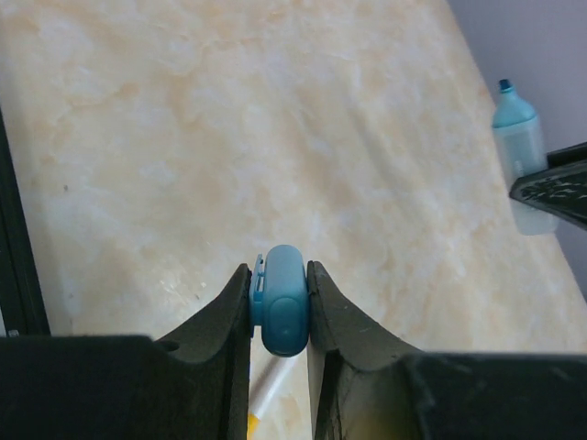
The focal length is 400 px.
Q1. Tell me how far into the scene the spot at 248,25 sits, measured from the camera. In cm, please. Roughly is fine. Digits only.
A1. 29

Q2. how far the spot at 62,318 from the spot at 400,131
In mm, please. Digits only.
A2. 306

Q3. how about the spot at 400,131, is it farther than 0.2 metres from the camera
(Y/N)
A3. Y

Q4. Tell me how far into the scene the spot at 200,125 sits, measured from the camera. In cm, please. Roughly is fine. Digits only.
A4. 25

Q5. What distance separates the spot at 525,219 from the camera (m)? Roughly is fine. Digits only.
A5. 0.26

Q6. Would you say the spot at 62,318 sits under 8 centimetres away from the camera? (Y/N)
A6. N

